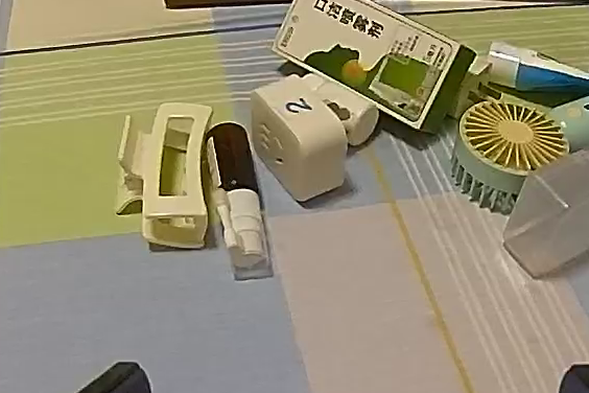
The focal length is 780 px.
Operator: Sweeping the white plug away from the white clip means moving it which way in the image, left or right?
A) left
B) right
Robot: B) right
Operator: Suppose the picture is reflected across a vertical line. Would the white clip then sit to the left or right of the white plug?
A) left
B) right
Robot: B) right
